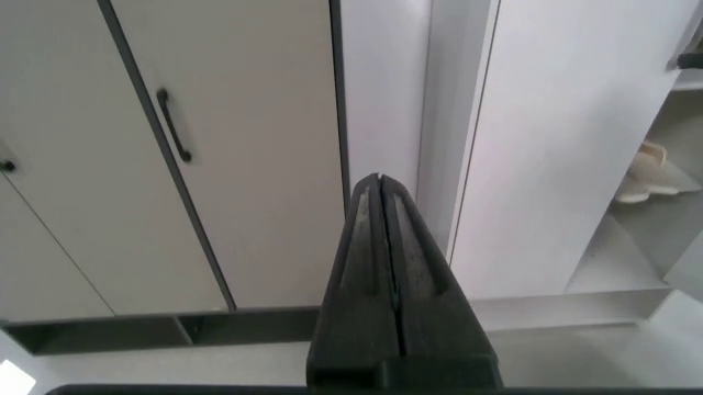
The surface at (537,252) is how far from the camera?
About 702 mm.

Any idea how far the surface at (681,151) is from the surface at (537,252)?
Looks like 386 mm.

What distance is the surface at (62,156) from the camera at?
Roughly 532 mm from the viewpoint.

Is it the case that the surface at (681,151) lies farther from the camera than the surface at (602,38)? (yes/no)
Yes

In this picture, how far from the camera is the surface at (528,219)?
645 mm, roughly.

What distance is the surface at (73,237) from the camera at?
Maybe 631 mm.

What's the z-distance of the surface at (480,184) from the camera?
Around 596 mm.

